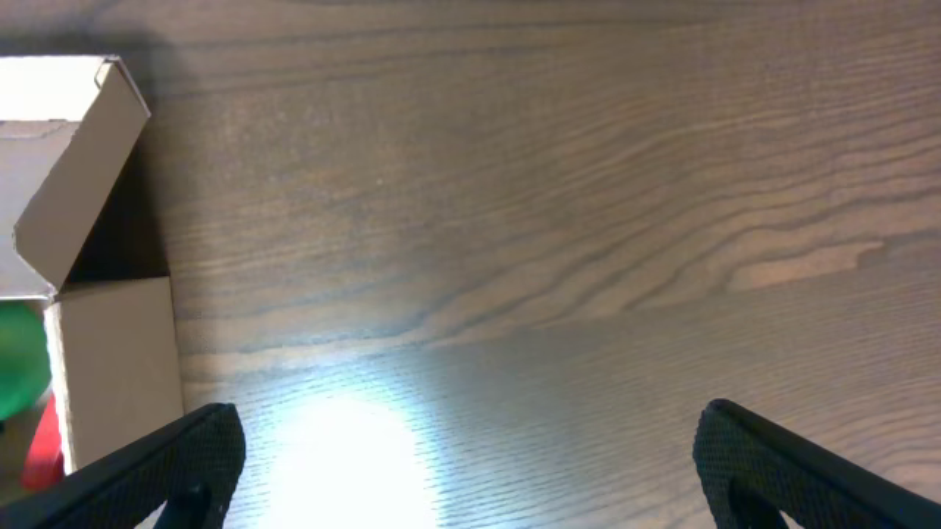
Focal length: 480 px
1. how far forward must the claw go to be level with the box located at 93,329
13.8 centimetres
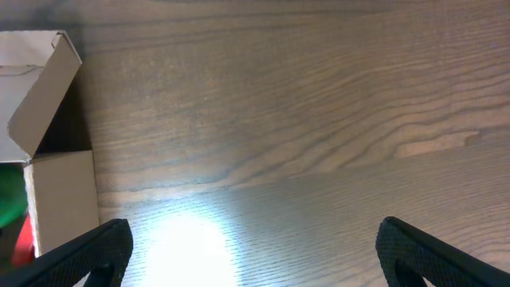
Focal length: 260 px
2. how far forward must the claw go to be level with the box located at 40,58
24.3 centimetres
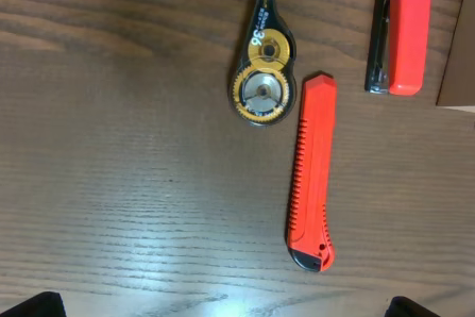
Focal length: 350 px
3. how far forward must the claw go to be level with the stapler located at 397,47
16.6 centimetres
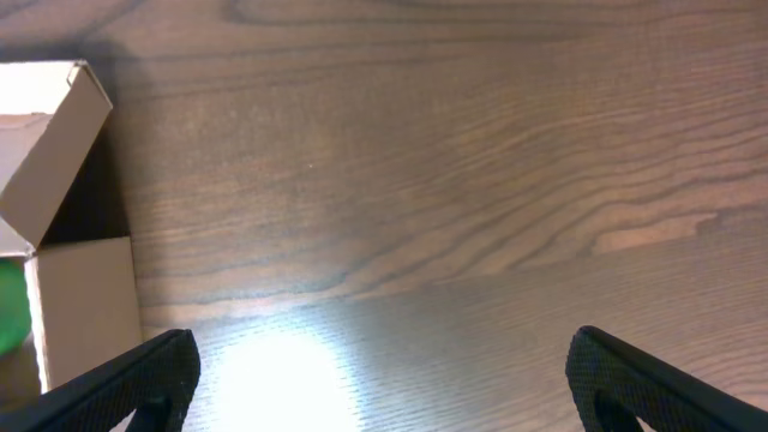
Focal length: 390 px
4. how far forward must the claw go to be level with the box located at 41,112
23.9 centimetres
